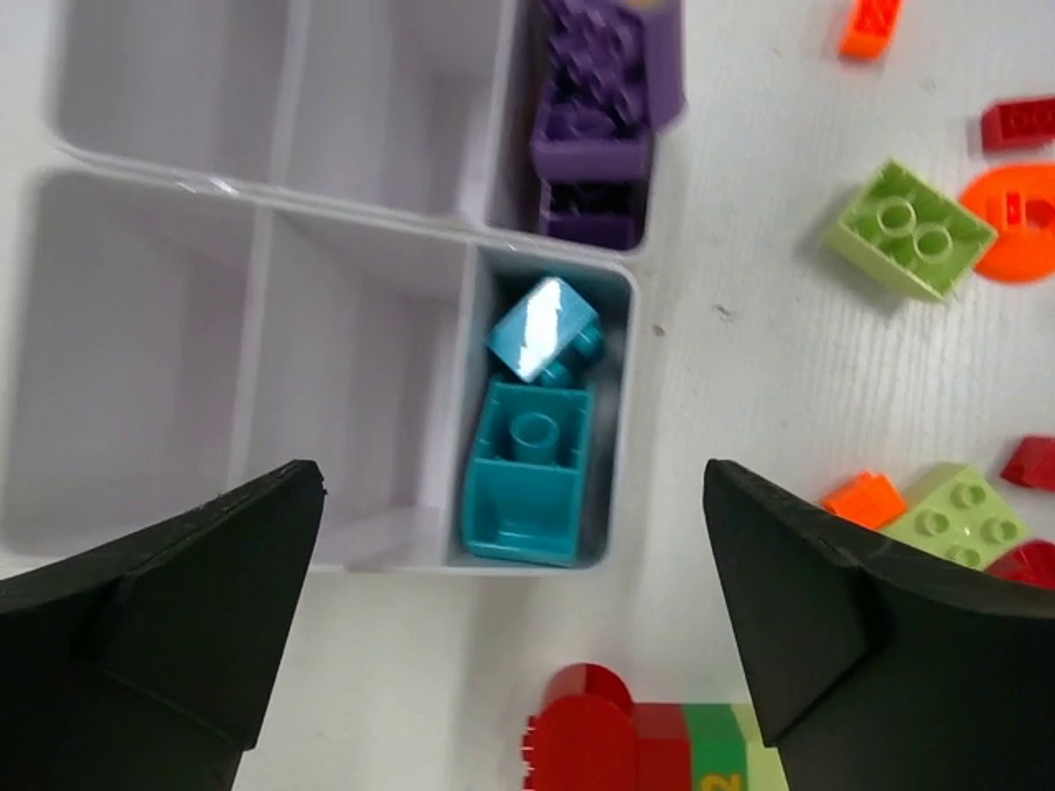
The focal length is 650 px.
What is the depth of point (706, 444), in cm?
26.1
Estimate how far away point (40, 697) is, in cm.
6.7
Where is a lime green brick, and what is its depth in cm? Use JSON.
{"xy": [902, 231], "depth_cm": 23.4}
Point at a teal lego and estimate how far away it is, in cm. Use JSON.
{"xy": [525, 477], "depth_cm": 18.3}
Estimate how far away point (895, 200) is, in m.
0.235
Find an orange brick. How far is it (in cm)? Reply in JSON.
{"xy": [869, 501], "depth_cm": 23.8}
